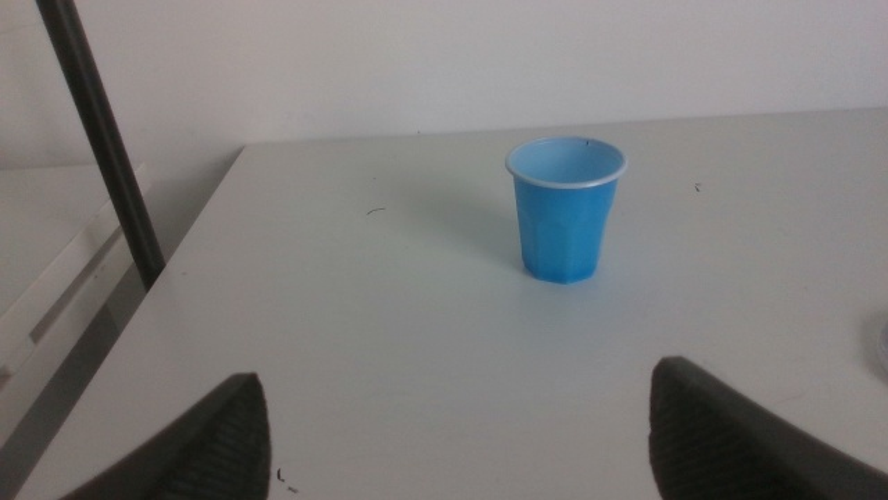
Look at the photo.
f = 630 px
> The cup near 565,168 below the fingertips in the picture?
No.
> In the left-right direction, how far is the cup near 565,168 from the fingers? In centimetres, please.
My estimate is 7.8 cm right.
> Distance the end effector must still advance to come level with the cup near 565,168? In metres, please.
Estimated 0.311 m.
